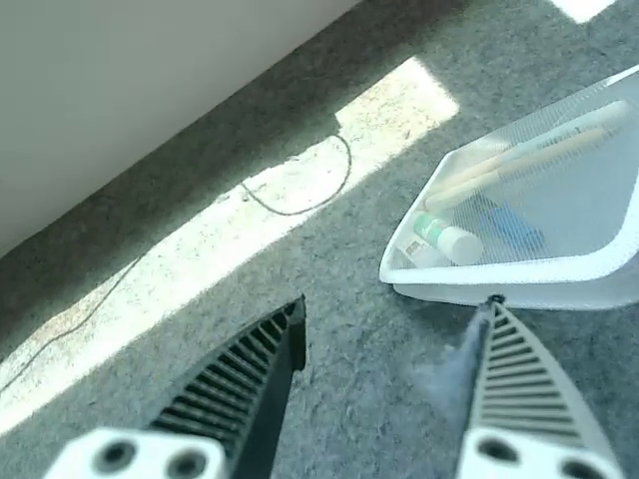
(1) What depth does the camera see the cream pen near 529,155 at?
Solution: 25.9 cm.
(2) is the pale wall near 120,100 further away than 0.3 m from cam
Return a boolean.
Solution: True
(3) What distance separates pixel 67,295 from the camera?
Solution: 41.7 cm.
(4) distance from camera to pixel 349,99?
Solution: 43.4 cm.
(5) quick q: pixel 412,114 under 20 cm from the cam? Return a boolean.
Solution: False
